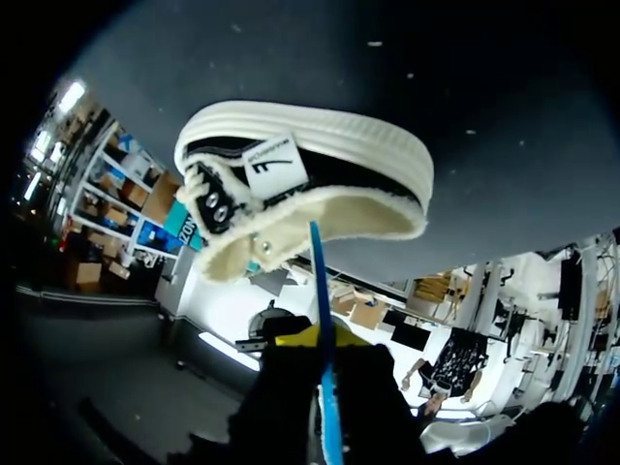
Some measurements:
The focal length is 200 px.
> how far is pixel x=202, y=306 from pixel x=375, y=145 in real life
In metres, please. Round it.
approximately 4.2 m
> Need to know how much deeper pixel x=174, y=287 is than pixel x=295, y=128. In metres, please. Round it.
approximately 3.1 m
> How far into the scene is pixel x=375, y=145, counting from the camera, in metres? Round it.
approximately 0.1 m
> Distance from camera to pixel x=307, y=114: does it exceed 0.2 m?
no
